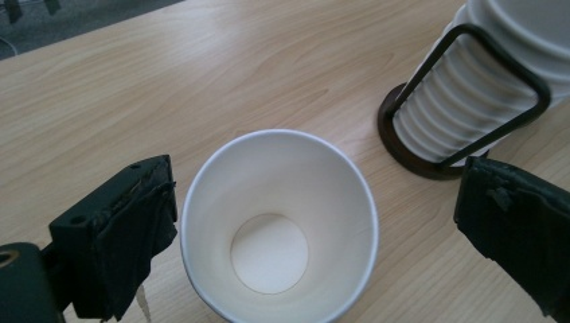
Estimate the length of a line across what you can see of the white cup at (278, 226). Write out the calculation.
True span ≈ 8.5 cm
Edges: (180, 226), (378, 226)
Span in the image = 378 - 180 = 198 px
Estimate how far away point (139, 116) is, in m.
0.264
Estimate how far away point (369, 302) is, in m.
0.216
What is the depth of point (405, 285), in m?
0.223
